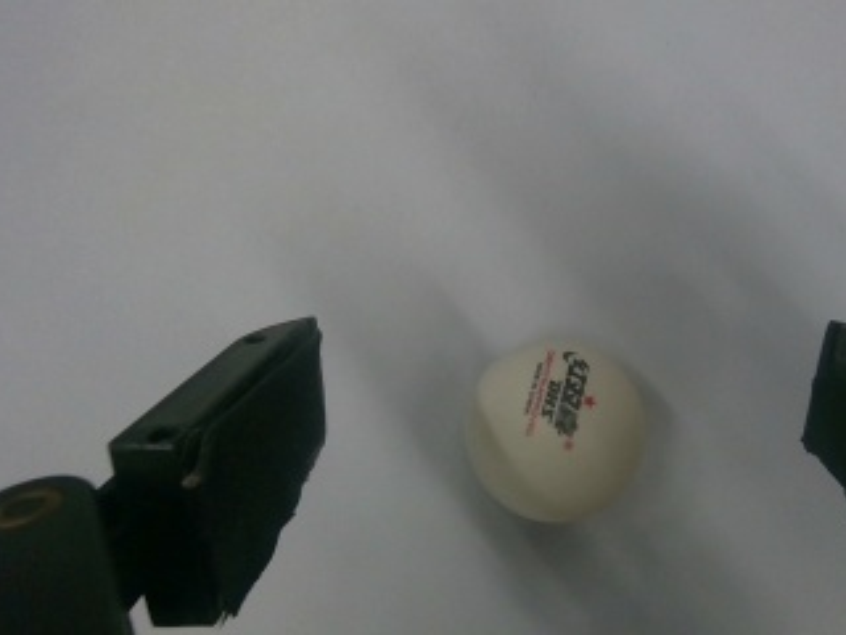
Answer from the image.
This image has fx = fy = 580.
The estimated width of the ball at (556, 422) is 3.7 cm.
